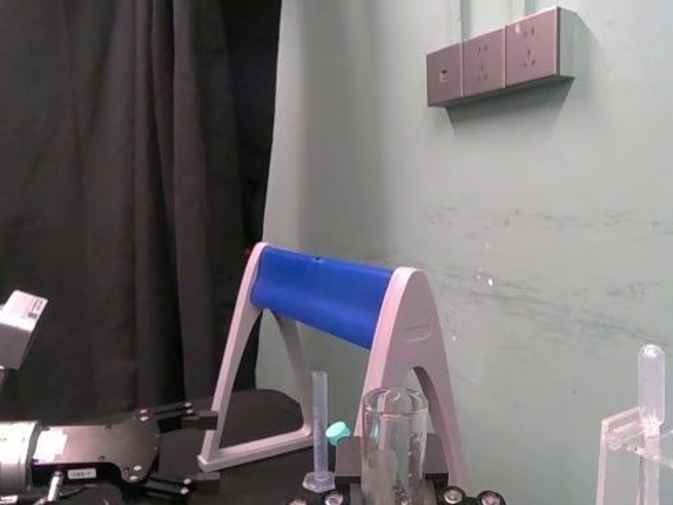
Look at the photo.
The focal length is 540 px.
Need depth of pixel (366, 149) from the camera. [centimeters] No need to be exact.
114 cm or so.
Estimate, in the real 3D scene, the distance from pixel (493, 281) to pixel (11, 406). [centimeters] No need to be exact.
107 cm
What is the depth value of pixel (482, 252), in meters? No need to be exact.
I'd say 0.87 m.
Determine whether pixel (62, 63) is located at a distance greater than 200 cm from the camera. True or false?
false
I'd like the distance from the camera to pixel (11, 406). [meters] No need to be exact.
Approximately 1.21 m.
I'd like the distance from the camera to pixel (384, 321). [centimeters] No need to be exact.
I'd say 43 cm.
